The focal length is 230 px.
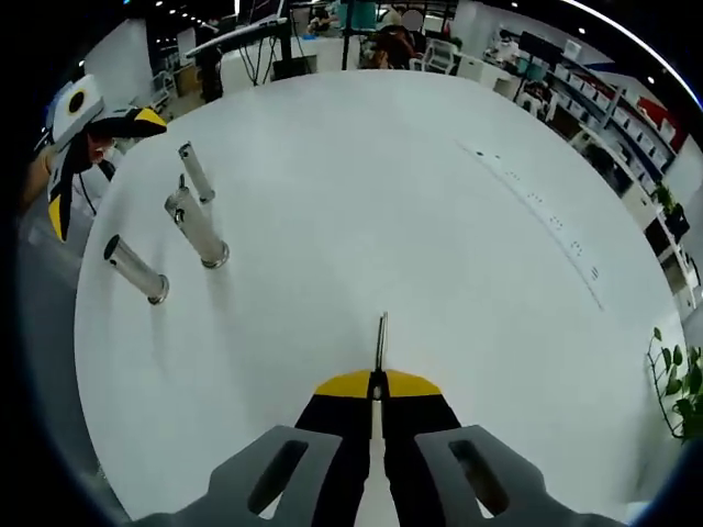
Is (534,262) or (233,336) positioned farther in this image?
(534,262)

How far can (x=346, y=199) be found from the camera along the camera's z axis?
7.71 inches

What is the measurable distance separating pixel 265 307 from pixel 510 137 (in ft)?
1.596

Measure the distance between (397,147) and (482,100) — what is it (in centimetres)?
49.2

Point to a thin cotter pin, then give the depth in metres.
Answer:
(381, 339), 0.138 metres

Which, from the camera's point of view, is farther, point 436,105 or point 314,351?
point 436,105

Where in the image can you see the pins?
(194, 224)

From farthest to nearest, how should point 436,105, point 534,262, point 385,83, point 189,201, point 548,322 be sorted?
1. point 385,83
2. point 436,105
3. point 534,262
4. point 548,322
5. point 189,201

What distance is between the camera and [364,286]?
0.513 feet

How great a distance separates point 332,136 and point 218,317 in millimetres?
236

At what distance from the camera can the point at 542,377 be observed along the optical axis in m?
0.128

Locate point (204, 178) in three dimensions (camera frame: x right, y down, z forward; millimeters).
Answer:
(-151, -84, 167)

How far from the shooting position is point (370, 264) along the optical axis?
16.5 cm

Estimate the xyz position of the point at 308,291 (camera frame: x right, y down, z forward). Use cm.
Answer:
(-3.9, 1.6, 15.1)

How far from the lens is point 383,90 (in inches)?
14.86

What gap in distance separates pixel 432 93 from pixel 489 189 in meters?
0.354

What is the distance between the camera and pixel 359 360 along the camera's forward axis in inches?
5.17

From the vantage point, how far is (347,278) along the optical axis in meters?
0.158

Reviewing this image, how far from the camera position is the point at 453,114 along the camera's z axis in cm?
34.4
